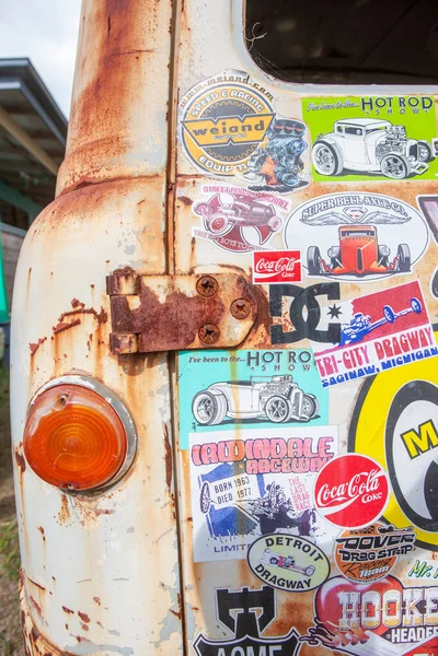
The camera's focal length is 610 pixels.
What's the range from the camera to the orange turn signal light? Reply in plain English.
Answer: The orange turn signal light sits about 48.7 cm away.
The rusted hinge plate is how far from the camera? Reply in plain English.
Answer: I'd say 49.8 cm.
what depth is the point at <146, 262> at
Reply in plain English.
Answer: Close to 50.9 cm.
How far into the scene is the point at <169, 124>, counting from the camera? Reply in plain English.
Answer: Maybe 52.8 cm.
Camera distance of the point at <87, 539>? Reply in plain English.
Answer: 51.5 cm, roughly.
